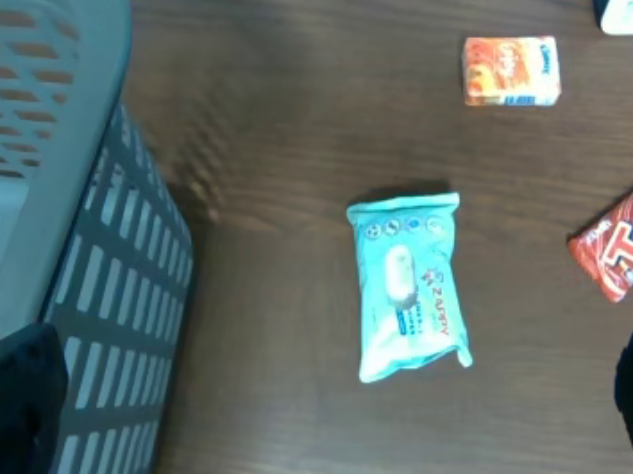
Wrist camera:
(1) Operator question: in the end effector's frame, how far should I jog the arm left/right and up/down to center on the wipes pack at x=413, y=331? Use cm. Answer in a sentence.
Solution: It's 5 cm to the right and 21 cm down in the gripper's frame.
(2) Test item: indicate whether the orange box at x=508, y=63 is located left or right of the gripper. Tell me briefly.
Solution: Right, no doubt.
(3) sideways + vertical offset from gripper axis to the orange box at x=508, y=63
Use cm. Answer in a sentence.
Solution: Move the gripper 14 cm to the right and 7 cm down.
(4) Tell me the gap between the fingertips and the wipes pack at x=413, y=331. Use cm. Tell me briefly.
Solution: 31 cm away.
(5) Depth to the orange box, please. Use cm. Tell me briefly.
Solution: Estimated at 48 cm.
